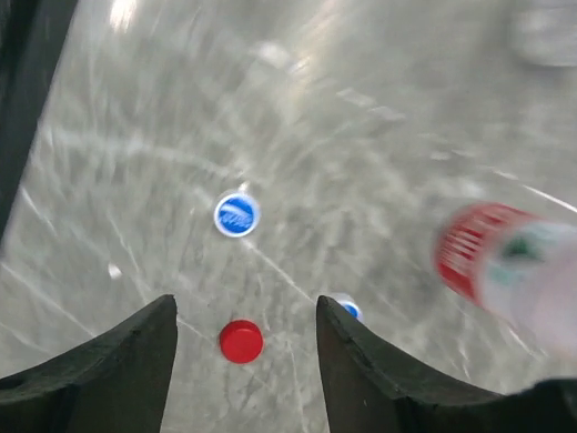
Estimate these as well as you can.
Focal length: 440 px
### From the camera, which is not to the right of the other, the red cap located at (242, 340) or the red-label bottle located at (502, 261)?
The red cap.

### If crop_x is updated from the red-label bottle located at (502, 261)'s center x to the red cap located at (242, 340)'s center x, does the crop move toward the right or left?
Left.

